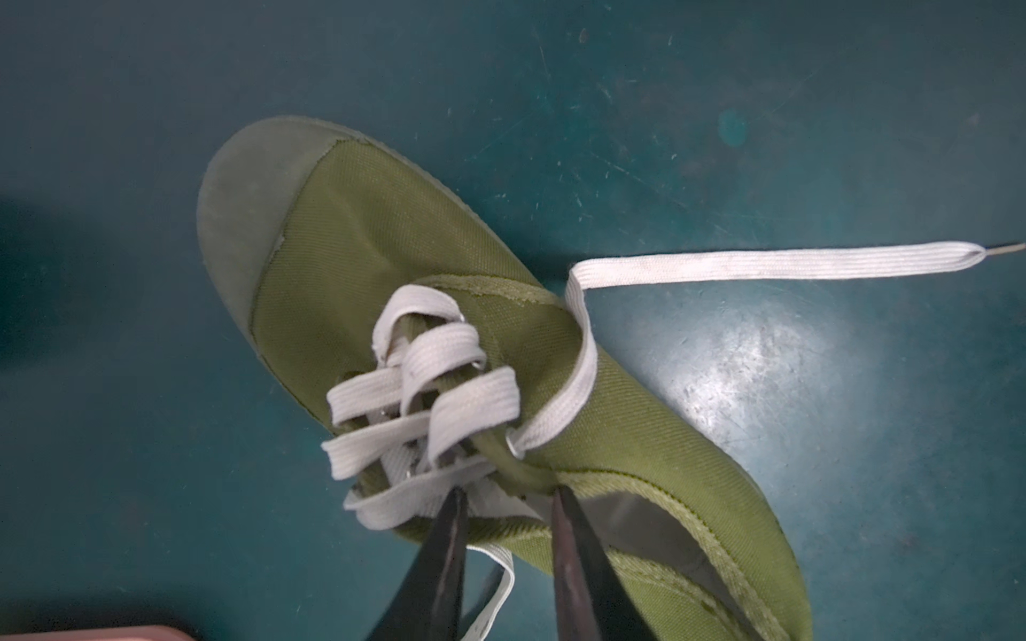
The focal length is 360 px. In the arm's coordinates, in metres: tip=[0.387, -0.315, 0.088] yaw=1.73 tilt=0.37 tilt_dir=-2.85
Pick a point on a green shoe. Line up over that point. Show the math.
Green shoe: pixel (387, 250)
Going straight down, the gripper lands at: (516, 408)
Offset right in the picture ≈ -0.048 m
Offset up in the picture ≈ 0.067 m
Picture right, in the arm's axes = (cos(yaw), sin(yaw)) = (cos(1.73), sin(1.73)) = (-0.159, 0.987)
Picture up, in the arm's axes = (-sin(yaw), cos(yaw)) = (-0.987, -0.159)
Move = offset right × picture right + offset up × picture up = -0.048 × (-0.159, 0.987) + 0.067 × (-0.987, -0.159) = (-0.058, -0.058) m
New position = tip + move = (0.387, -0.315) + (-0.058, -0.058) = (0.329, -0.373) m
Distance to move = √((-0.058)² + (-0.058)²) = 0.082 m
Lined up to begin with (within 0.02 m)? 0.082 ≥ 0.02, so no
